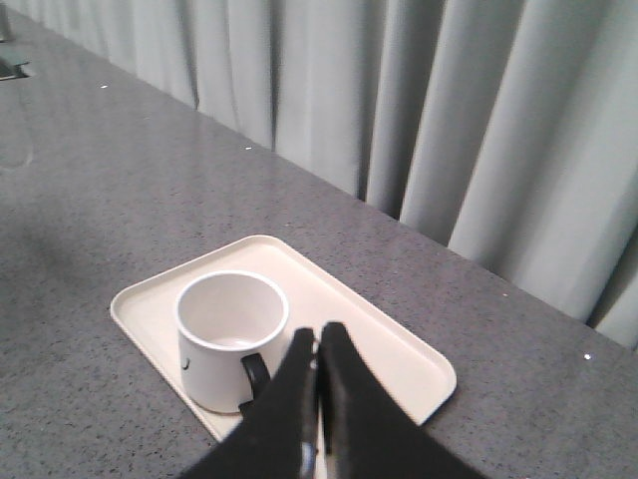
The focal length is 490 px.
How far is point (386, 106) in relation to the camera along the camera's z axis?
67.2cm

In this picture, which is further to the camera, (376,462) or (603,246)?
(603,246)

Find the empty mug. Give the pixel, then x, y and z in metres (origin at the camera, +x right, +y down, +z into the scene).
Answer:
(230, 334), at (-0.083, 0.103, 0.477)

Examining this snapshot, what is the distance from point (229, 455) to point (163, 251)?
0.564 meters

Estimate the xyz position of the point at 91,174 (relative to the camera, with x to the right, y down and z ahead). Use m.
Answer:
(-0.333, -0.080, 0.732)

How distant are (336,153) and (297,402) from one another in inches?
27.58

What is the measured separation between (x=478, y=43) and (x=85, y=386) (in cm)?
55.3

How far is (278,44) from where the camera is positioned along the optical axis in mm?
791

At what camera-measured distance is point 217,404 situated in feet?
1.356

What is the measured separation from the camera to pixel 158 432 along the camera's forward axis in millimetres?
405

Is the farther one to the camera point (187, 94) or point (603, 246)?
point (187, 94)

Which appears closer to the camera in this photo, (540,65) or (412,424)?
(412,424)

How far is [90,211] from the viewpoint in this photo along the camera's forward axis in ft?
2.146

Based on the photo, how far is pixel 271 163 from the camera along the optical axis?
2.737 feet

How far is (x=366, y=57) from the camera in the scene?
0.684m

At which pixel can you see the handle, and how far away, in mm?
[256,374], 376 mm

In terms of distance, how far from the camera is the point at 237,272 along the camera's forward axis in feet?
1.462

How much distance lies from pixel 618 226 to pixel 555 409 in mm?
200

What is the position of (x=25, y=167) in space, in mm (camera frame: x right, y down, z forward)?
(-425, -89, 726)
